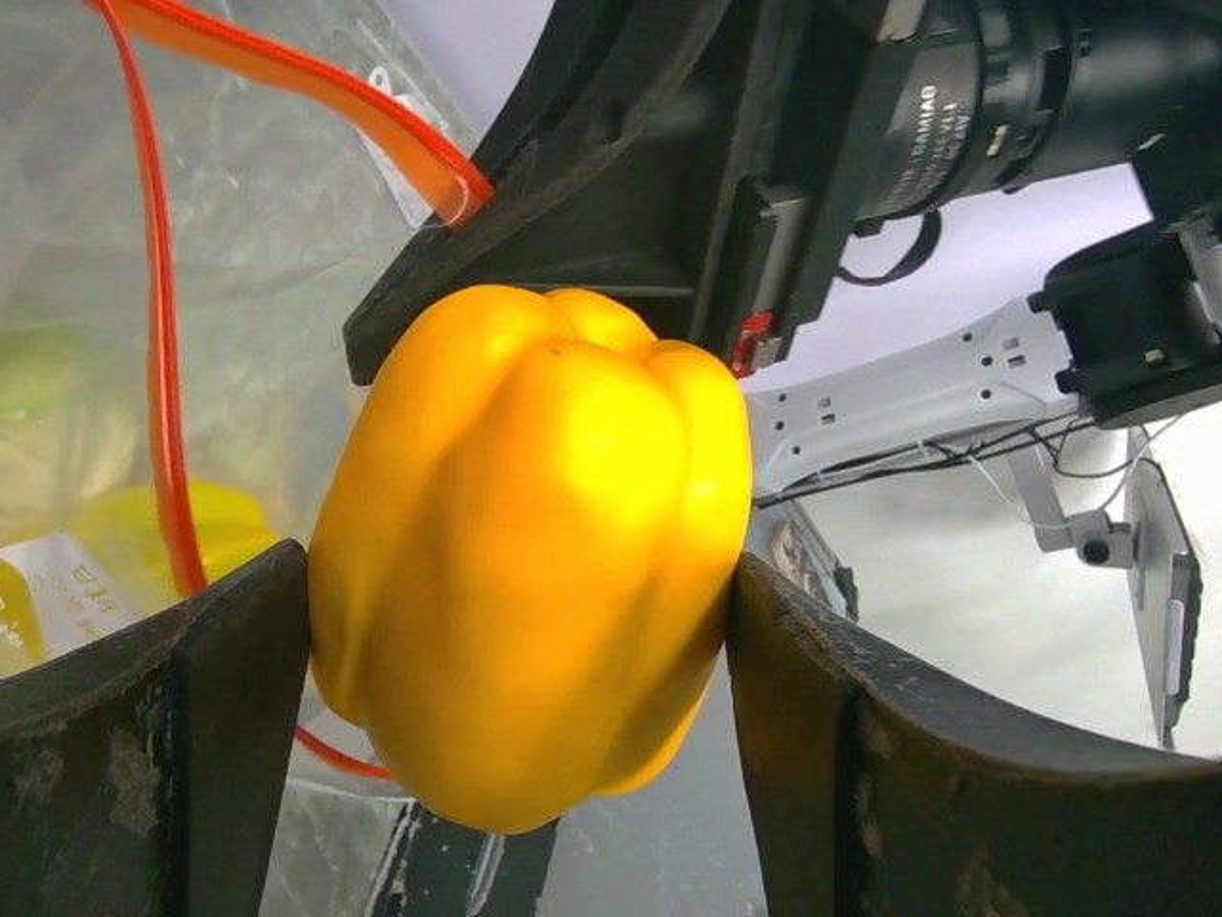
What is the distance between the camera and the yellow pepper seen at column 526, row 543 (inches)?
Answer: 4.3
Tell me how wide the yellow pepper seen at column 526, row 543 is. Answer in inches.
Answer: 2.6
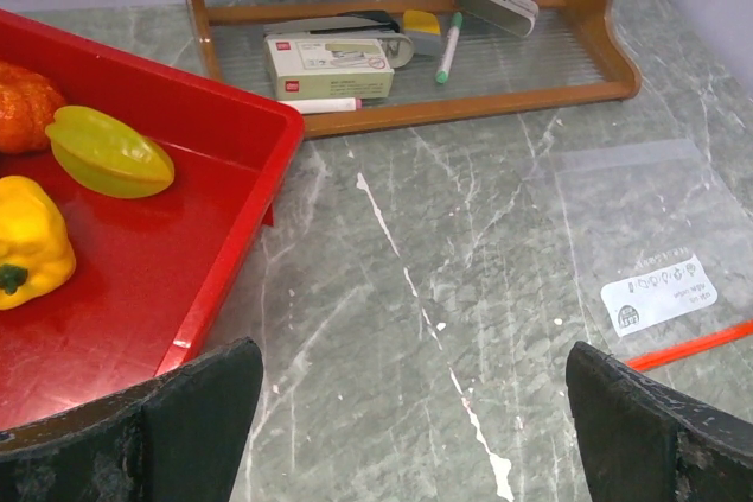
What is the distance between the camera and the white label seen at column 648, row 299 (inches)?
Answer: 20.0
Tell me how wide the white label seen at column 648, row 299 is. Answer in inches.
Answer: 2.0
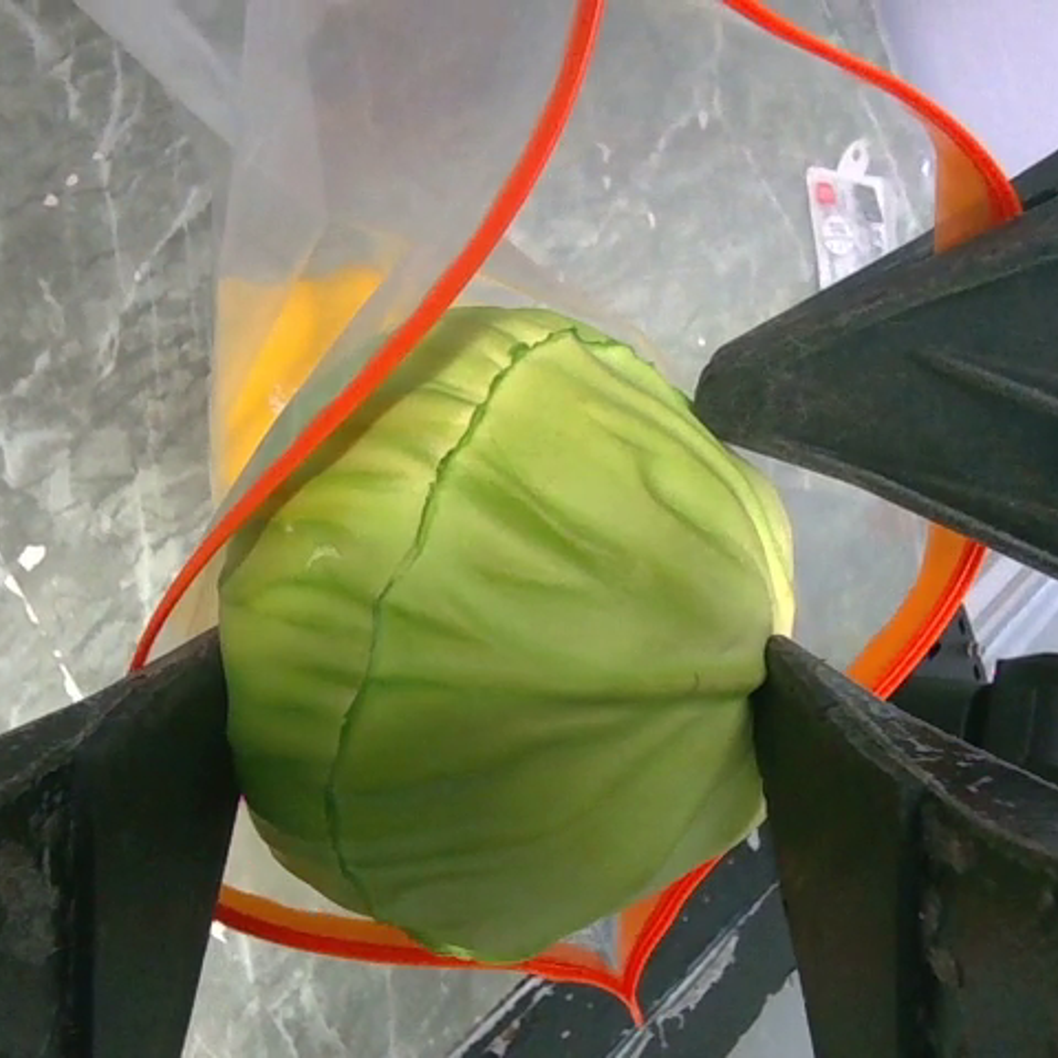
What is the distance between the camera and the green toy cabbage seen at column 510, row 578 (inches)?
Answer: 4.4
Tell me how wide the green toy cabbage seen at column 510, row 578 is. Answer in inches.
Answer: 2.9
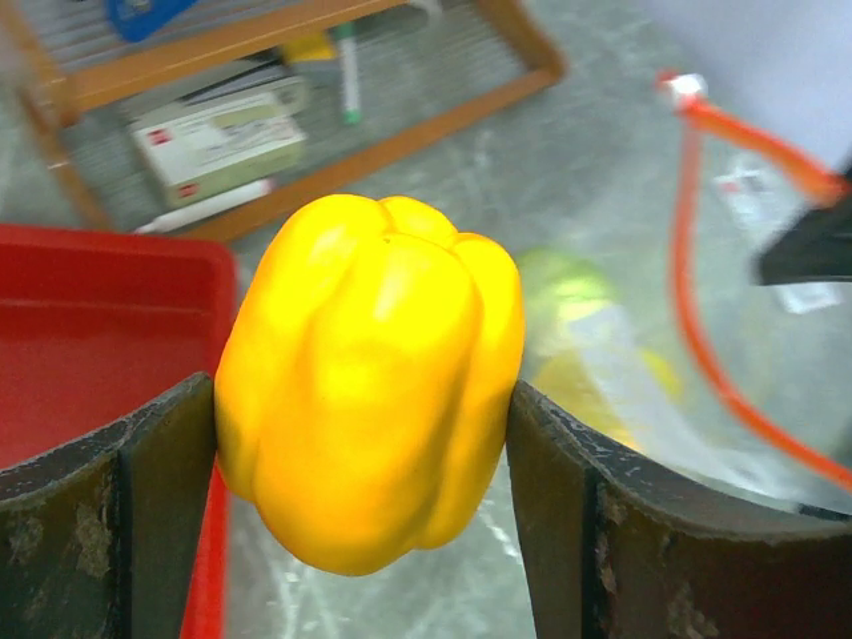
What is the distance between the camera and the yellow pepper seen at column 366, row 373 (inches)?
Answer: 4.3
